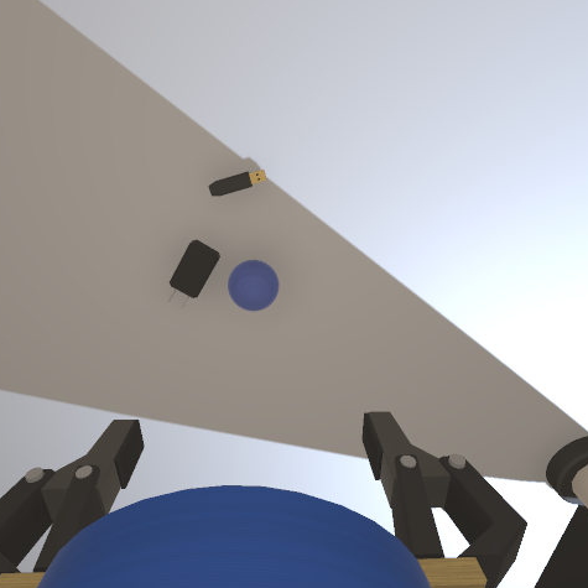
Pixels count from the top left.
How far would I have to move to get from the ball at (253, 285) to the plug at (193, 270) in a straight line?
55 millimeters

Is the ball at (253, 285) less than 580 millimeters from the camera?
Yep

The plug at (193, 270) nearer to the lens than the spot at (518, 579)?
Yep

